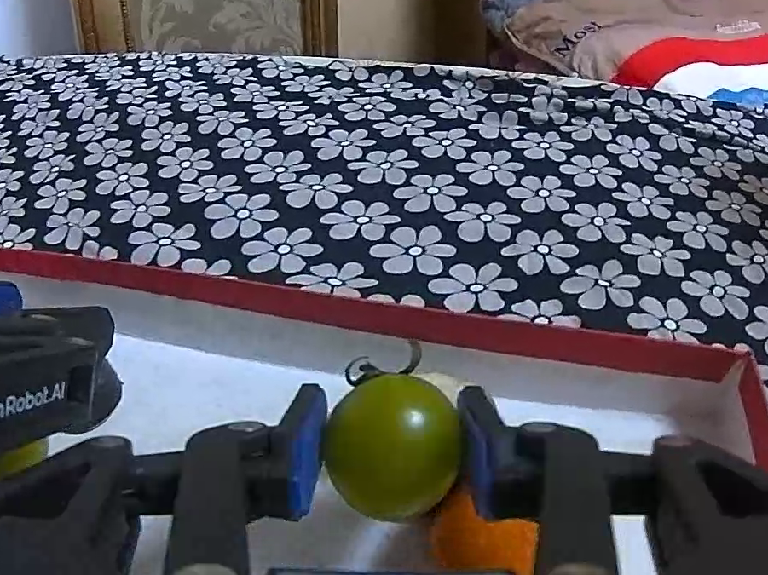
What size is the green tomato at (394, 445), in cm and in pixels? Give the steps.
True size: about 3.0 cm
Opposite edges: (343, 497), (444, 396)
Size in the image = sqrt((444 - 343)^2 + (497 - 396)^2) = 143 px
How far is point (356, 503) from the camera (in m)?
0.125
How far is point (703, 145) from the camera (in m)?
0.402
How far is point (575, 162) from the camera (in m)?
0.378
